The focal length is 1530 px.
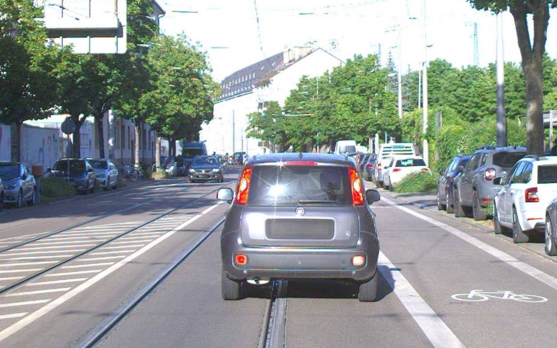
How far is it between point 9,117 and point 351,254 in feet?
169

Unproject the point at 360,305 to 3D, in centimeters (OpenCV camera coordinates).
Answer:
(82, 131, 1524)

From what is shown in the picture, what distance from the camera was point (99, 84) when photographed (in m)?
66.2

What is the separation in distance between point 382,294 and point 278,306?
1037 millimetres

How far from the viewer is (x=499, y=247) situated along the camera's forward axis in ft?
79.9

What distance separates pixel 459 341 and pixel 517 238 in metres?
14.7

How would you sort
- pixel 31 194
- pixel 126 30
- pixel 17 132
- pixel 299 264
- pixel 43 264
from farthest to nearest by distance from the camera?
pixel 17 132 > pixel 126 30 > pixel 31 194 > pixel 43 264 > pixel 299 264

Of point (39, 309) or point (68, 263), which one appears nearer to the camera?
point (39, 309)

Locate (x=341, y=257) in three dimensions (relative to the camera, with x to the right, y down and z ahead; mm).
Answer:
(609, 805, 14763)

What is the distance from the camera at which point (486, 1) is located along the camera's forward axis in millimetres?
32597

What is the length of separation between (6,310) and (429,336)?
4.44 metres

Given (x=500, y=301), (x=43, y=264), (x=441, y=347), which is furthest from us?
(x=43, y=264)

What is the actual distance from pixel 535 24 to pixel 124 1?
93.1 ft

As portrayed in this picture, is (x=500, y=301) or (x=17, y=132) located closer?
(x=500, y=301)

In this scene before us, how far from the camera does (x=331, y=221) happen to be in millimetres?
14738

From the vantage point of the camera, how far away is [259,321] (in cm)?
1365

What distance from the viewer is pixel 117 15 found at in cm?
5623

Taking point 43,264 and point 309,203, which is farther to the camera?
point 43,264

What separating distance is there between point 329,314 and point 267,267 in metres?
0.75

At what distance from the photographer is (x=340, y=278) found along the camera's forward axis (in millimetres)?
14695

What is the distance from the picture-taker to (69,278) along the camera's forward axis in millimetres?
18362

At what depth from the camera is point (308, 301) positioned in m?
15.6

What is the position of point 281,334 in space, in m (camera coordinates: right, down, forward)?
(0.03, 1.36, 13.01)
